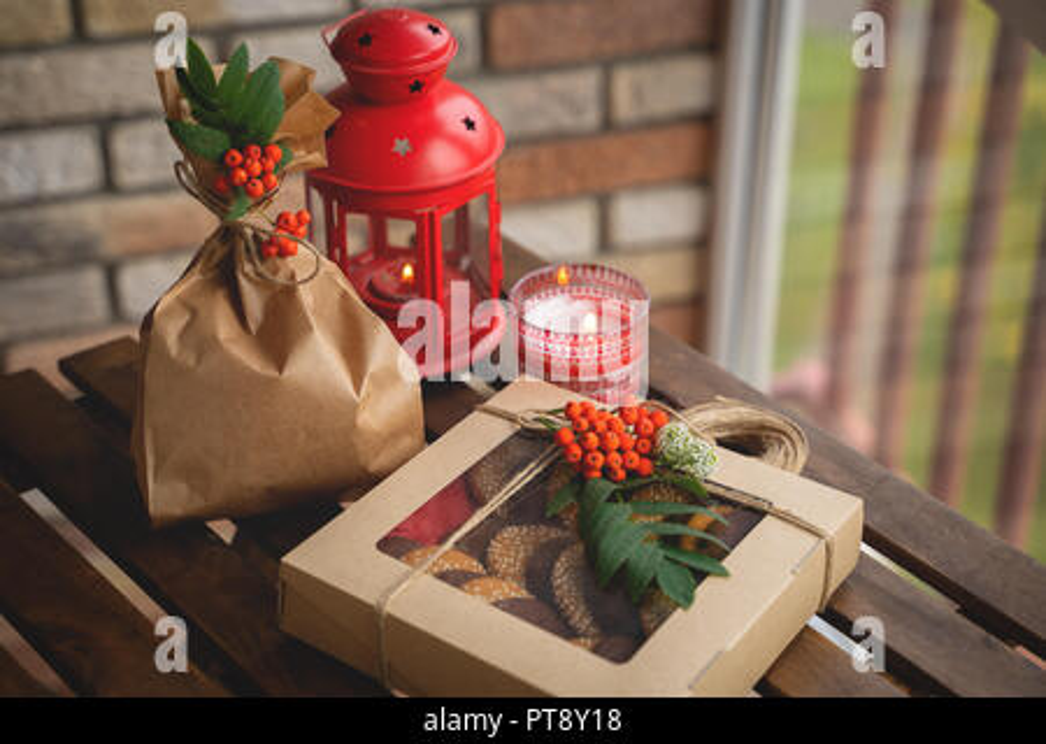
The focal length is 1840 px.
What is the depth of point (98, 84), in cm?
130.3
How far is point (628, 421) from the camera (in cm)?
92.5
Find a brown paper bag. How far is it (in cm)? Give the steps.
Pixel: (268, 368)
Edges: (254, 512), (287, 66)
Apparent size = √((287 − 254)² + (512 − 66)²) = 447 px
Real size ≈ 22.4 cm
Depth = focal length × real size / apparent size = 1840 × 22.4 / 447 = 92.2 cm
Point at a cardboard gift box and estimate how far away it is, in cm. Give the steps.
Pixel: (549, 582)
Edges: (280, 577), (842, 577)
Apparent size = 842 − 280 = 562 px
Real size ≈ 26.1 cm
Depth = focal length × real size / apparent size = 1840 × 26.1 / 562 = 85.5 cm
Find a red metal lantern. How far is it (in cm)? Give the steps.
Pixel: (410, 182)
Edges: (377, 10), (447, 368)
Apparent size = √((447 − 377)² + (368 − 10)²) = 365 px
Real size ≈ 19.6 cm
Depth = focal length × real size / apparent size = 1840 × 19.6 / 365 = 98.8 cm
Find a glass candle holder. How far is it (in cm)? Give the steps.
Pixel: (584, 331)
Edges: (526, 275), (645, 387)
Apparent size = √((645 − 526)² + (387 − 275)²) = 163 px
Real size ≈ 9.0 cm
Depth = focal length × real size / apparent size = 1840 × 9.0 / 163 = 101.6 cm
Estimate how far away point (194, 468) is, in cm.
92.5
